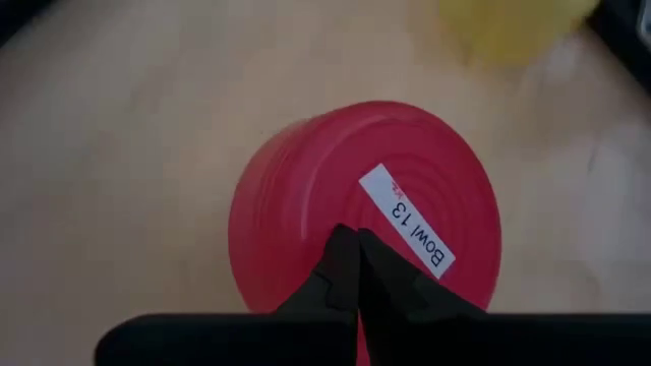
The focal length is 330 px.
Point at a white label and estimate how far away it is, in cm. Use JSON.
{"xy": [390, 198], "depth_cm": 11.2}
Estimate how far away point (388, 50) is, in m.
0.17
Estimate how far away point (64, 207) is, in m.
0.11
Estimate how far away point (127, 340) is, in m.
0.04
